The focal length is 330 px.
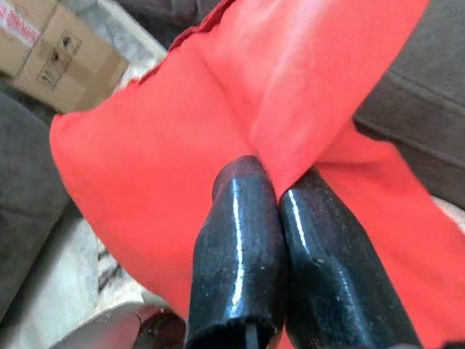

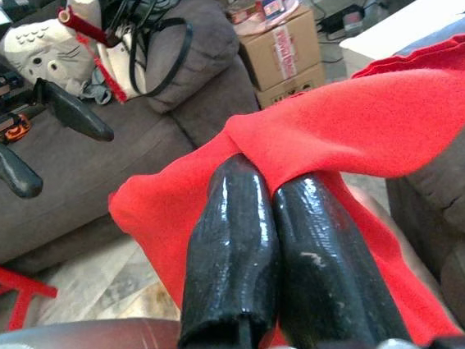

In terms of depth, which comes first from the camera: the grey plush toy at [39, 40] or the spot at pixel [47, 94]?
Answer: the spot at pixel [47, 94]
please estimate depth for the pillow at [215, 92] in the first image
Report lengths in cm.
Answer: 12.4 centimetres
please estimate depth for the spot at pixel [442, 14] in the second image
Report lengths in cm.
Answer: 83.4 centimetres
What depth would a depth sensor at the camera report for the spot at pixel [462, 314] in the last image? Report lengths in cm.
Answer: 38.9 centimetres
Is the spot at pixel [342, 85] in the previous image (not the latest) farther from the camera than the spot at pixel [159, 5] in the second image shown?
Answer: nope
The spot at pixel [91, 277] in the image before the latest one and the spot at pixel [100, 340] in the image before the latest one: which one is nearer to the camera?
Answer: the spot at pixel [100, 340] in the image before the latest one
